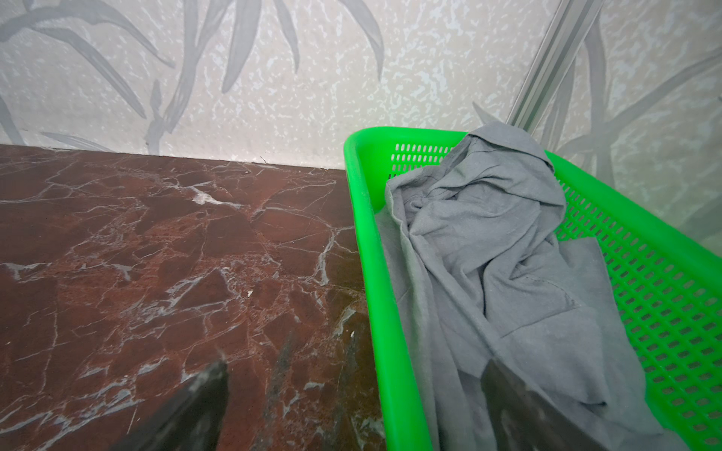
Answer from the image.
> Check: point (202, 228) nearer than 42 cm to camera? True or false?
True
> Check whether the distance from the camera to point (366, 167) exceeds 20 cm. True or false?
True
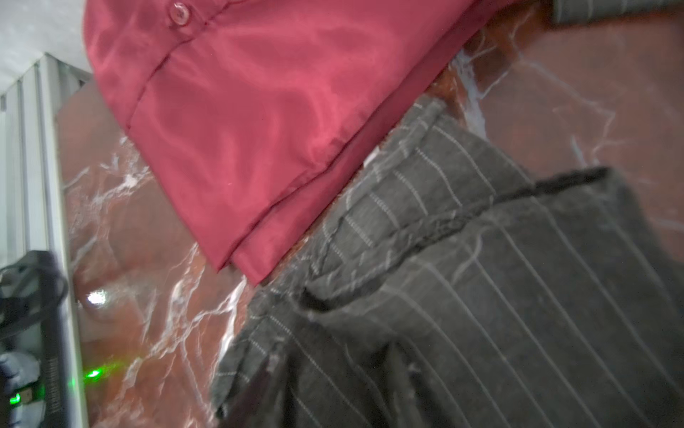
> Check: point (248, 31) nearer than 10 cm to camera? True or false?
False
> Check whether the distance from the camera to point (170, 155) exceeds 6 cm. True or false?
True
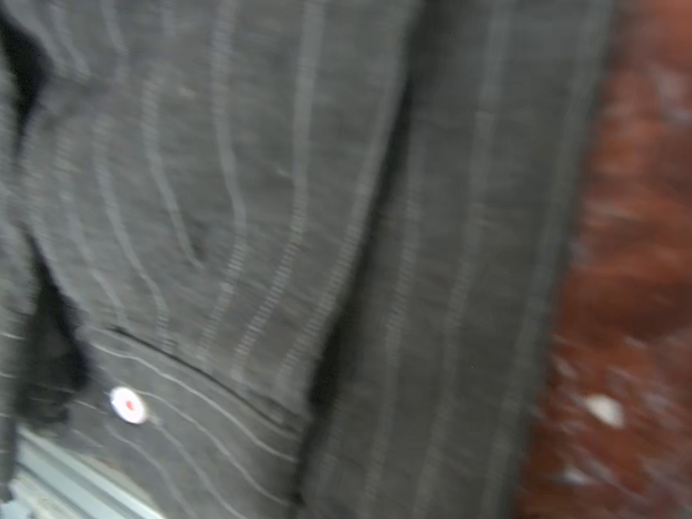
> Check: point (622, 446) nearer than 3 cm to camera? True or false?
False
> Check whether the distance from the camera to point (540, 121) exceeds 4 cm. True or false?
True
